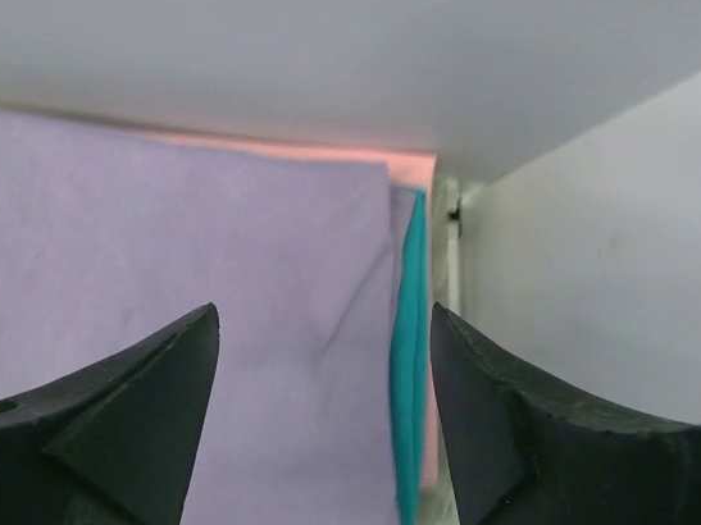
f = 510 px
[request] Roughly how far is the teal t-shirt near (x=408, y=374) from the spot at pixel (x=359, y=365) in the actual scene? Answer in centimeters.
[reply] 3.0 cm.
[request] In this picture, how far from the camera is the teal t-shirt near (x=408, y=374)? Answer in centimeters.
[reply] 27.7 cm.
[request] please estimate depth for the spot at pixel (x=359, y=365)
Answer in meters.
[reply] 0.266 m.
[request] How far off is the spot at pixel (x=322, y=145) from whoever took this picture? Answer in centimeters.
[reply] 28.8 cm.
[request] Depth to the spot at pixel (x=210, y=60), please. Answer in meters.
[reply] 0.202 m.
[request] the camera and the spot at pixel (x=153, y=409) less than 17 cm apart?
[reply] Yep.
